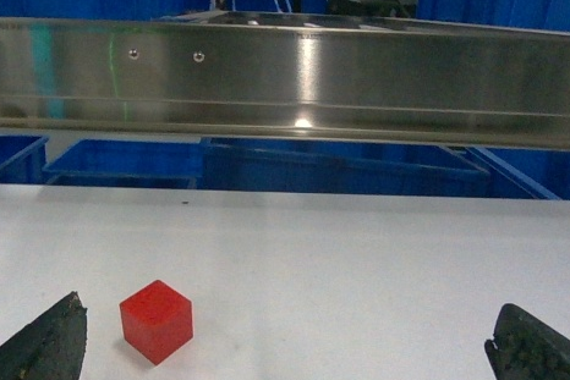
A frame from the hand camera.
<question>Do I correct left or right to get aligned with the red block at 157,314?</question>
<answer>left</answer>
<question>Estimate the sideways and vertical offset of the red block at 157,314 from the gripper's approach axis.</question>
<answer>left by 69 millimetres, then down by 151 millimetres</answer>
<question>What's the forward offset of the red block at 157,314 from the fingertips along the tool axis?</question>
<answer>160 millimetres</answer>
